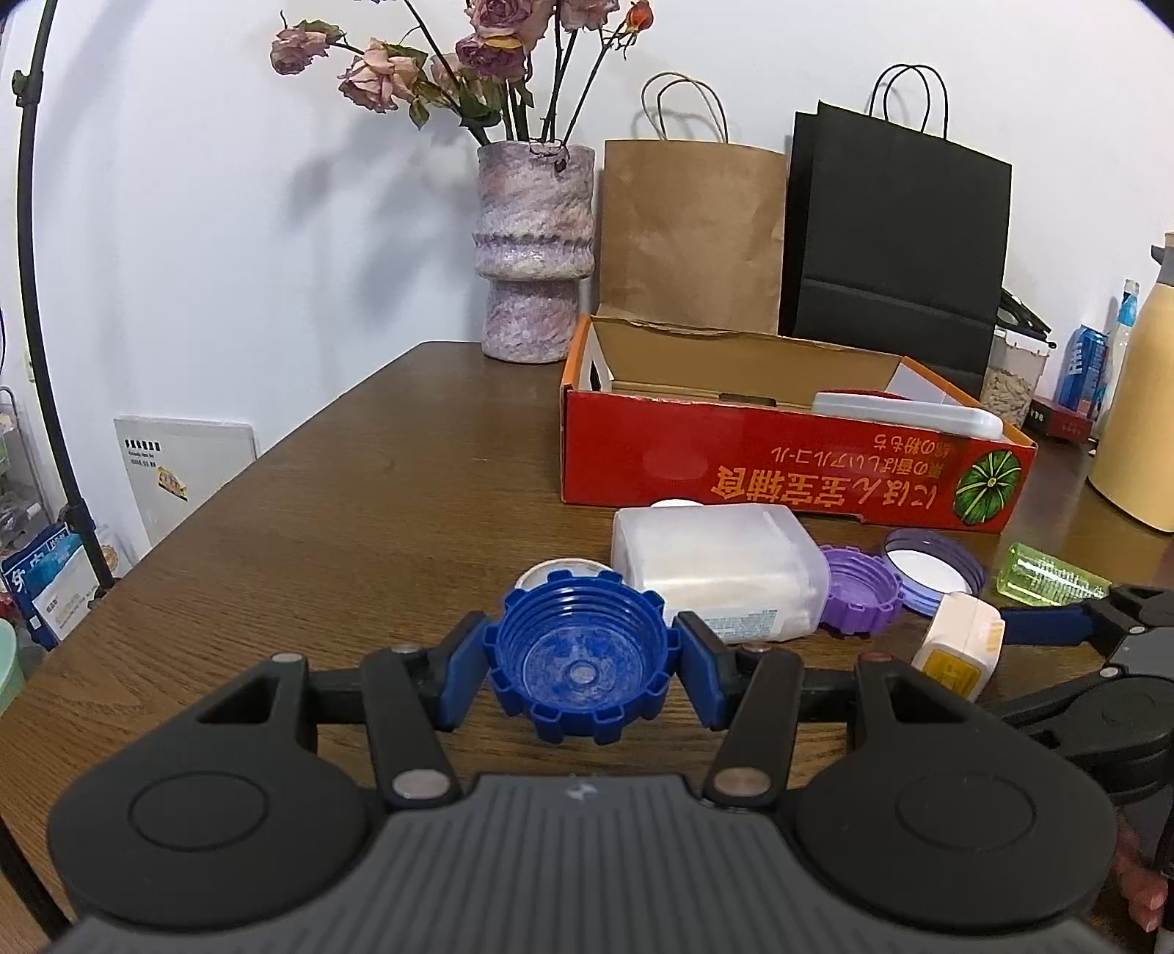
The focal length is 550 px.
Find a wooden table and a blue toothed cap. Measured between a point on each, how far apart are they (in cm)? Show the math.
Wooden table: at (331, 529), depth ≈ 28.2 cm
Blue toothed cap: at (584, 654), depth ≈ 14.5 cm
Offset in the image plane ≈ 14.2 cm
Depth offset = 28.2 − 14.5 = 13.7 cm
Straight-line distance = √(offset in the image plane² + depth offset²) = √(14.2² + 13.7²) = 19.7 cm
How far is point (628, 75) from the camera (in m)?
0.51
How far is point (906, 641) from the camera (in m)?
0.22
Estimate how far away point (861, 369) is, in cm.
48.4
